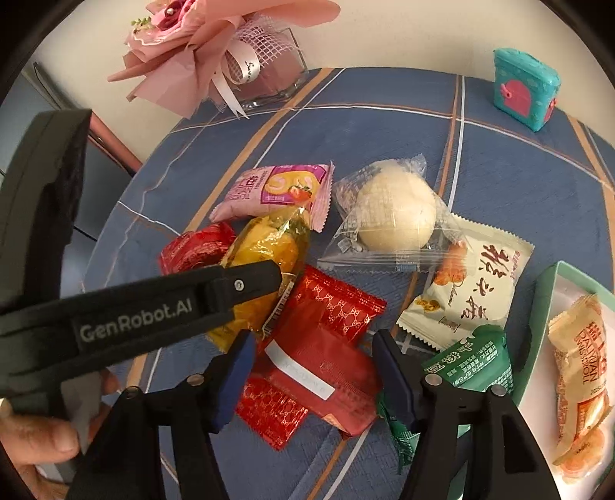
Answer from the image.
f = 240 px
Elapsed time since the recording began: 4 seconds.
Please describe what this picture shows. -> A hand-held black gripper is positioned over several colourful wrapped packs on a dark blue striped surface, with a green-rimmed tray to the right.
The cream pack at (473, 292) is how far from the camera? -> 10.9 centimeters.
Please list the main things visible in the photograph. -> Wrapped packs, a gripper, a tray, a teal container, a pink-wrapped arrangement
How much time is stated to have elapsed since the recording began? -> 4 seconds
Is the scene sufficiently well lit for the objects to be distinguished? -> Yes, the scene is well lit and the objects are easily distinguished.
